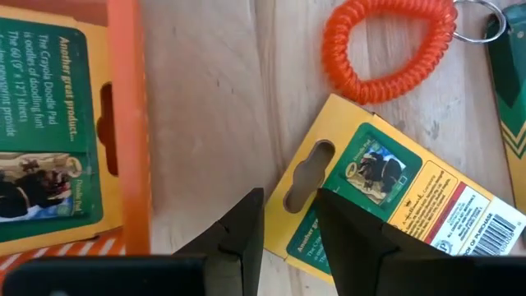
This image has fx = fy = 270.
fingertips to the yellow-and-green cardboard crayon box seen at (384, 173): 0.040 m
